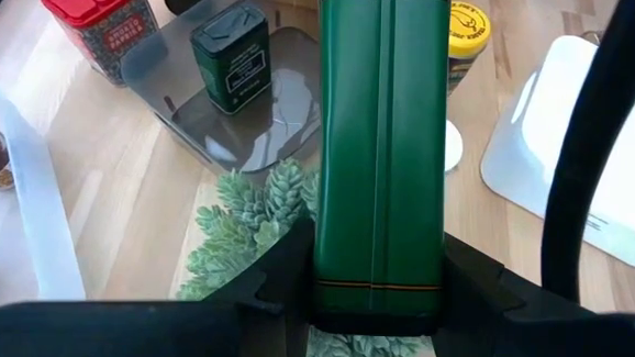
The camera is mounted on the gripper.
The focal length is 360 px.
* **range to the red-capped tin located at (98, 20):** 11.0 in
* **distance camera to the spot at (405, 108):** 3.1 in
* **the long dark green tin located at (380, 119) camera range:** 3.1 in
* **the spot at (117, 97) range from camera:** 13.4 in
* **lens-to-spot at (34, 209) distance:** 9.9 in
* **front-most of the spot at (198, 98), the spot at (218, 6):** The spot at (218, 6)
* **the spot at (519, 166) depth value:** 11.4 in
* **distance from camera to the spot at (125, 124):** 13.0 in
